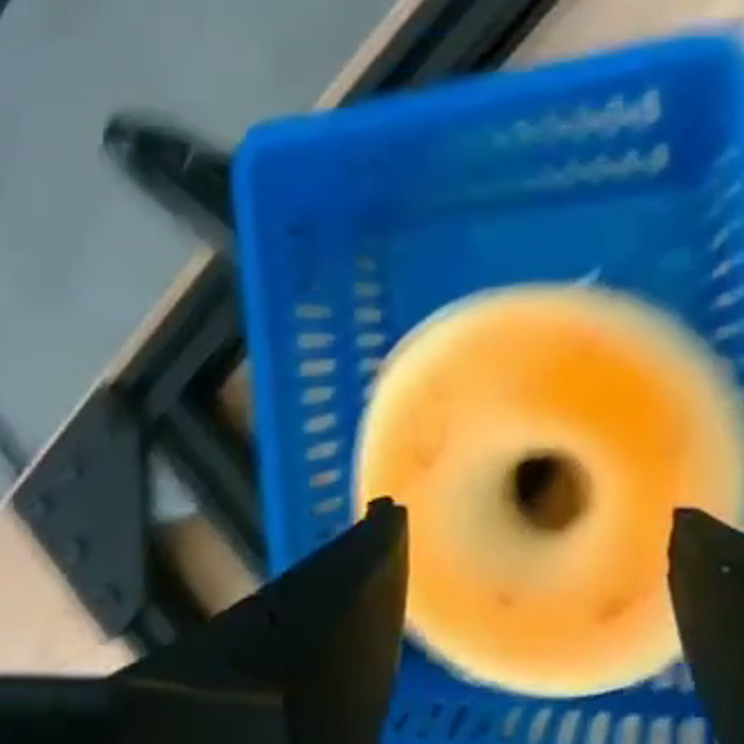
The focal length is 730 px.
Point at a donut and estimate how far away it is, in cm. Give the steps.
Position in the image: (554, 426)
Edge pixels: (555, 285), (555, 695)
Span in the image = 695 - 285 = 410 px
Actual span ≈ 8.1 cm
Distance from the camera = focal length × actual span / span in the image = 730 × 8.1 / 410 = 14.4 cm
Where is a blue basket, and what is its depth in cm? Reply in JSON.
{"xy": [563, 171], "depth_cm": 18.1}
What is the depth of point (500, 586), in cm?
14.7
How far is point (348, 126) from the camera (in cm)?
15.9
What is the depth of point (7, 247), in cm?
135.3
